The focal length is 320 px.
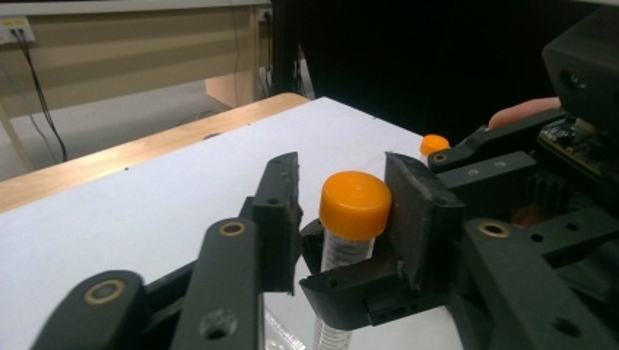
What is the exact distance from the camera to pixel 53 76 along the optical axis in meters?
1.238

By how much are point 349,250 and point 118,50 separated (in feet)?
5.260

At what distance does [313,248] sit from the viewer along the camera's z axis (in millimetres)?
125

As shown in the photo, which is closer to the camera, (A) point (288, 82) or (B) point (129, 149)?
(B) point (129, 149)

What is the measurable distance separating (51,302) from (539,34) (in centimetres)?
109.2

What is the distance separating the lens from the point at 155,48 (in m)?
1.445

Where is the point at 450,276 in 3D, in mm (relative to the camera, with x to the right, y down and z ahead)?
(34, 24, 75)

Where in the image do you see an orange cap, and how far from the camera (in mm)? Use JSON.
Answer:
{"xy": [356, 201], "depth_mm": 92}

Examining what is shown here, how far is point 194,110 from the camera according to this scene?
7.038 ft

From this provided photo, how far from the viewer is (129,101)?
2193 mm

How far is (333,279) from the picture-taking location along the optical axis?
10.3 centimetres

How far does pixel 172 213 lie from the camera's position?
0.350 metres

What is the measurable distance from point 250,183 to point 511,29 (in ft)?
2.878

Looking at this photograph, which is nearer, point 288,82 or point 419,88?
point 419,88

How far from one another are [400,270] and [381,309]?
0.015 m

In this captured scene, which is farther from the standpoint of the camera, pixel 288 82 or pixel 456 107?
pixel 288 82

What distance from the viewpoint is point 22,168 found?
1528mm

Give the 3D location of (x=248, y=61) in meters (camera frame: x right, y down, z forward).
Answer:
(-0.343, -0.644, 1.800)
